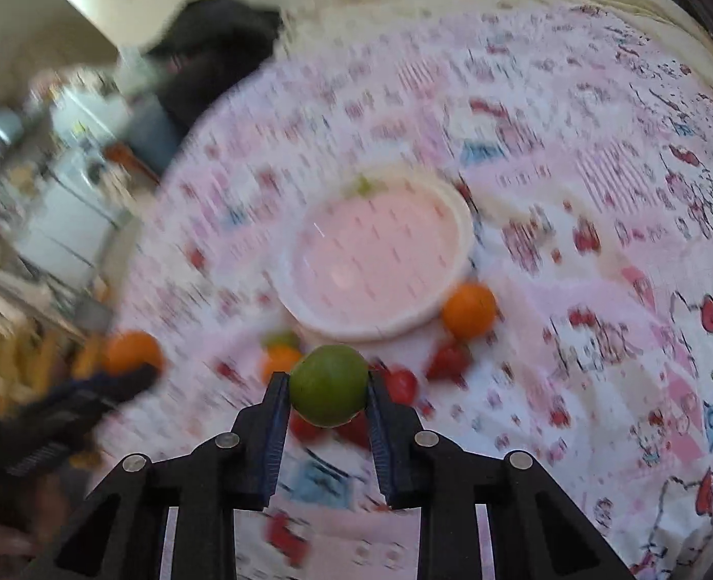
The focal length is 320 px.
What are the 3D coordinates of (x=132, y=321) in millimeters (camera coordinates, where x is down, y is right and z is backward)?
(44, -331, -382)

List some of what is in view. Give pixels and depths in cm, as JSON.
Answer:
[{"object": "green round fruit", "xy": [327, 385], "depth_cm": 10.6}]

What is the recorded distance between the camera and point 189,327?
0.34 meters

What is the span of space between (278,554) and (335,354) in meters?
0.19

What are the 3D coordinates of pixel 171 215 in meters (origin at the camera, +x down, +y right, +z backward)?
(-0.122, -0.292, -0.432)

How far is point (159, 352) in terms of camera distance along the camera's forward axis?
0.16 meters

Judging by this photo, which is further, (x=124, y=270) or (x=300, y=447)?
(x=124, y=270)

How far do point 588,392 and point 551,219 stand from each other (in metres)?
0.15

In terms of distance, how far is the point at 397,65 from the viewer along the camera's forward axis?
1.517 ft

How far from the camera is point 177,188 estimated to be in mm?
454

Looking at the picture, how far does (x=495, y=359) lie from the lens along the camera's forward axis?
0.21 meters

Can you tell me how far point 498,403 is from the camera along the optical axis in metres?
0.19

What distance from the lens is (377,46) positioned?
0.57m

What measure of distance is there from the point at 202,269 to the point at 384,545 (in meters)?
0.36

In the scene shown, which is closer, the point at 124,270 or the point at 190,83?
the point at 190,83

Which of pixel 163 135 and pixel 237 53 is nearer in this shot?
pixel 163 135

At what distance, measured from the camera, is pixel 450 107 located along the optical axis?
356mm

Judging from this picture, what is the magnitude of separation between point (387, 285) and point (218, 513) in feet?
0.84
